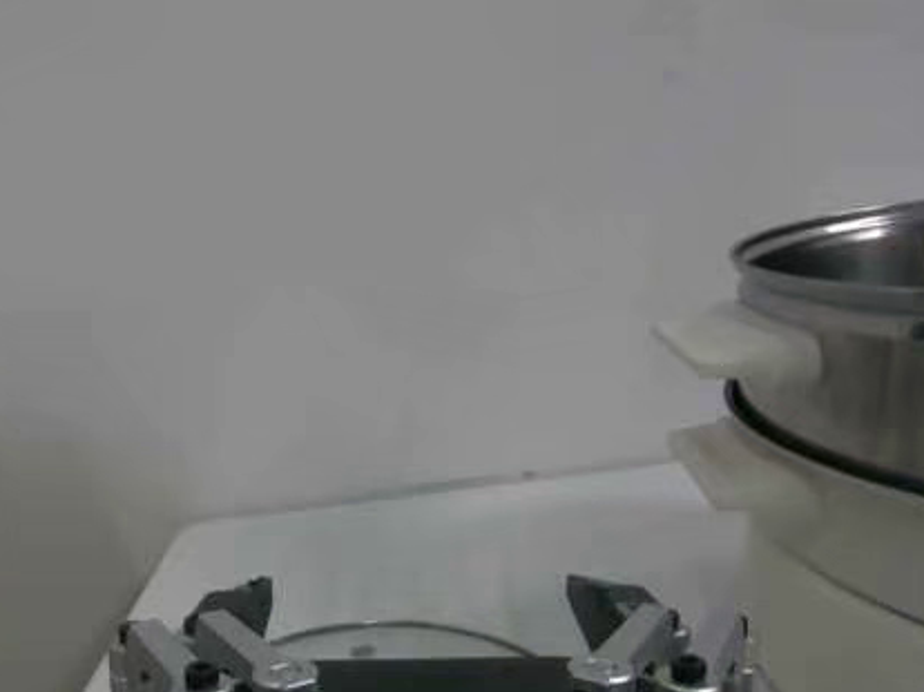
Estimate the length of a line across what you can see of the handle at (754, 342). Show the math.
Real size ≈ 7.1 cm
Edge pixels: (656, 335), (819, 347)
Apparent size = √((819 − 656)² + (347 − 335)²) = 163 px
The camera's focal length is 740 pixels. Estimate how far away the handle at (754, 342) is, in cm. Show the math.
Depth = focal length × real size / apparent size = 740 × 7.1 / 163 = 32.2 cm
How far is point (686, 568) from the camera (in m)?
0.50
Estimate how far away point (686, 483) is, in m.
0.61
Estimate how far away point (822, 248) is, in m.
0.41
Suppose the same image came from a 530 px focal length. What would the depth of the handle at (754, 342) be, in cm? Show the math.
Depth = focal length × real size / apparent size = 530 × 7.1 / 163 = 23.1 cm
